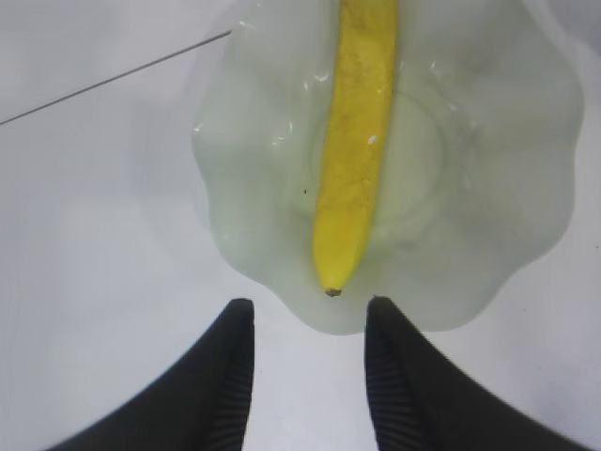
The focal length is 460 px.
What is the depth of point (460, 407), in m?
0.072
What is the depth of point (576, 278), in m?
0.296
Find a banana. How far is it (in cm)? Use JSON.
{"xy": [352, 141], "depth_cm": 28.3}
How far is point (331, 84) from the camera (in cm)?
30.4
